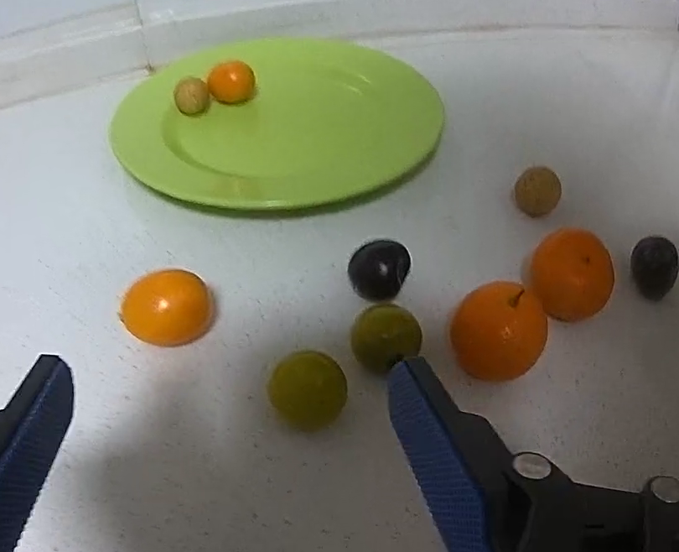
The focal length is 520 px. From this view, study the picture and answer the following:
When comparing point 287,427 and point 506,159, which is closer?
point 287,427

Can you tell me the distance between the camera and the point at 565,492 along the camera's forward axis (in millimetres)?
75

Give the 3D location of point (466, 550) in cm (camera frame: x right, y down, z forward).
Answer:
(2.3, 4.5, 7.6)

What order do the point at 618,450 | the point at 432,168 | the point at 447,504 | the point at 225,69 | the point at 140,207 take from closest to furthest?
the point at 447,504 → the point at 618,450 → the point at 140,207 → the point at 432,168 → the point at 225,69

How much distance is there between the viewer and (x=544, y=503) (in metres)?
0.073

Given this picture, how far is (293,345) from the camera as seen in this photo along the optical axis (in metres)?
0.216

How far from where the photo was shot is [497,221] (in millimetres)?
275

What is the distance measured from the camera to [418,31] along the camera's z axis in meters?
0.460

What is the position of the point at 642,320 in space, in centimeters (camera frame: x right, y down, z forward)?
(15.4, 2.5, 22.7)

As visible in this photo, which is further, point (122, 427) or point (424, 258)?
point (424, 258)

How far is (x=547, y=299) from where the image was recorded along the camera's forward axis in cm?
21.7

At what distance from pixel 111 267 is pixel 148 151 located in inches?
3.34

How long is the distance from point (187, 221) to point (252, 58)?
0.182 metres

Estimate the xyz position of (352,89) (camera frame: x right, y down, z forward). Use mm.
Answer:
(13, -134, 358)

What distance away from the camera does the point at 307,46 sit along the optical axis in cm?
38.6

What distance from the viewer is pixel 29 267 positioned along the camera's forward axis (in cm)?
23.9

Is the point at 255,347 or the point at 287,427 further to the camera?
the point at 255,347

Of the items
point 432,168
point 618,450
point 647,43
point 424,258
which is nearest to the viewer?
point 618,450

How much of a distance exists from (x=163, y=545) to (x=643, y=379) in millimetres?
209

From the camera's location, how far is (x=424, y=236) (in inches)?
10.40

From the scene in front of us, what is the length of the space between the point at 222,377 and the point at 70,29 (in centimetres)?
34.6

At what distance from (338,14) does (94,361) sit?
369 mm

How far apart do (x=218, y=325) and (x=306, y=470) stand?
77mm
